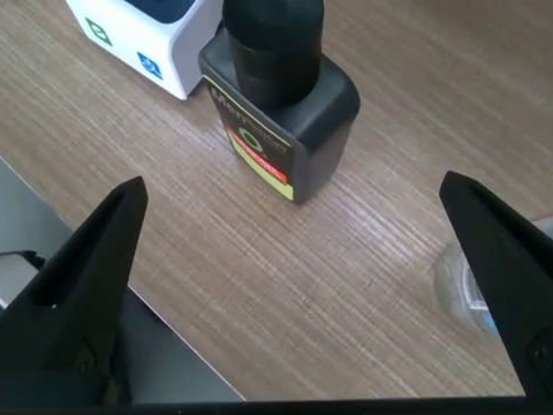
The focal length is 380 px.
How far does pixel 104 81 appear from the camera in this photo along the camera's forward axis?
257mm

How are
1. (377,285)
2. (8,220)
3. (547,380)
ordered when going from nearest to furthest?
1. (547,380)
2. (377,285)
3. (8,220)

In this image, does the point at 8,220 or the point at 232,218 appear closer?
the point at 232,218

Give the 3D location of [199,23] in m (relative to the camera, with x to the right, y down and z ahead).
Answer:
(-0.045, -0.108, 0.219)

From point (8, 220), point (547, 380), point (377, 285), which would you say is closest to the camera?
point (547, 380)

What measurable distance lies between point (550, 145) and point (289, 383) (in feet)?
0.71

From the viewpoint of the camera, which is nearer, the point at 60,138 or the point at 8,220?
the point at 60,138

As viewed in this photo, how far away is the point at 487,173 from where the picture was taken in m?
0.24

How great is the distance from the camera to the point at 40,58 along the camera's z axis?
259mm

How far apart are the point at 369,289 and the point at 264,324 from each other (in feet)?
0.21

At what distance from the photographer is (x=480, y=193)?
10.6cm

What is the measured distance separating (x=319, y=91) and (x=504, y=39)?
0.625 feet

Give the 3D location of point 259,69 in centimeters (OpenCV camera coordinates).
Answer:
(-0.5, -4.5, 12.3)

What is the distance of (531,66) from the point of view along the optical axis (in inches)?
9.98

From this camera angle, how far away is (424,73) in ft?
0.84

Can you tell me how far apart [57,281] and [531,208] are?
0.841 feet

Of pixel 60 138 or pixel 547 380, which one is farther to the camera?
pixel 60 138

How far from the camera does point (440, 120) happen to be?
248 millimetres

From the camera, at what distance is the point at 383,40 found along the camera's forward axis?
0.855 feet

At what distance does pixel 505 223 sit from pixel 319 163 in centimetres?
8.8

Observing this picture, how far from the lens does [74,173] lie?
246 mm

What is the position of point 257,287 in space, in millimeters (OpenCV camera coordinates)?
(-12, 48, 229)

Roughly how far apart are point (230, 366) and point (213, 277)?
0.172 ft
